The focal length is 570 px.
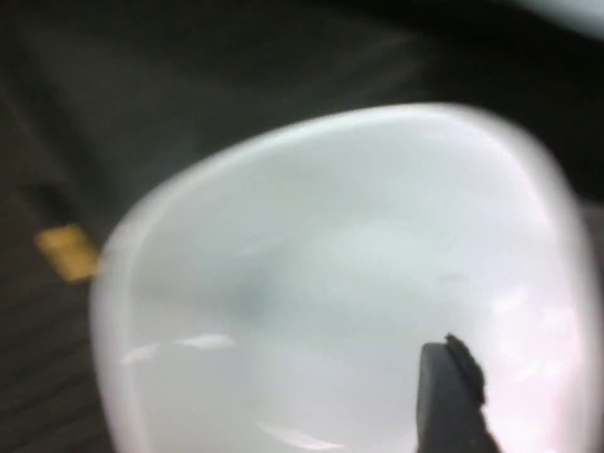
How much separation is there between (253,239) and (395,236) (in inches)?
1.81

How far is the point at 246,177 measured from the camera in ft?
0.604

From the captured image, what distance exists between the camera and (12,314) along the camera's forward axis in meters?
0.204

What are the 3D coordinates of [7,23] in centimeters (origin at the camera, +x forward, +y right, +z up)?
(19.9, -9.9, 6.9)

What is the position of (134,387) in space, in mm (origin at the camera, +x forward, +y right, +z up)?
(197, -57, -55)

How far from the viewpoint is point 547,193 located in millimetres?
169

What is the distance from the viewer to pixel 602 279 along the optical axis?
167 mm

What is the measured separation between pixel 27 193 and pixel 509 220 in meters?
0.160

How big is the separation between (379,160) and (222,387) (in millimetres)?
91

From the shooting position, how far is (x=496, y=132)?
6.73 inches

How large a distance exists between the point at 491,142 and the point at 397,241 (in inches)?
1.62

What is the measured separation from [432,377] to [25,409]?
0.166m

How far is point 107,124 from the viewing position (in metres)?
0.195

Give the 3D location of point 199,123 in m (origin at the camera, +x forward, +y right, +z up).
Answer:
(0.189, -0.034, 0.034)

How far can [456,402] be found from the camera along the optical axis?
0.291ft

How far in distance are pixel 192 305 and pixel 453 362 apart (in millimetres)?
111

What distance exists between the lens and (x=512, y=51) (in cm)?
16.9

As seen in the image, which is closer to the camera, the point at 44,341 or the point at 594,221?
the point at 594,221

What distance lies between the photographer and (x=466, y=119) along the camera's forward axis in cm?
17.2
